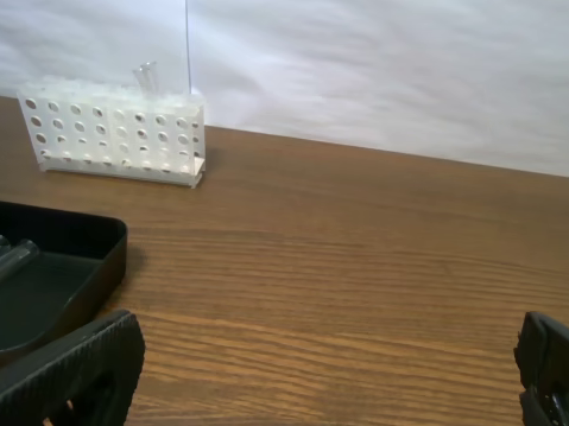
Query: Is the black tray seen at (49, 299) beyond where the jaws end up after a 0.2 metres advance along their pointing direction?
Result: No
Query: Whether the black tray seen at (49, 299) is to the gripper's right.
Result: No
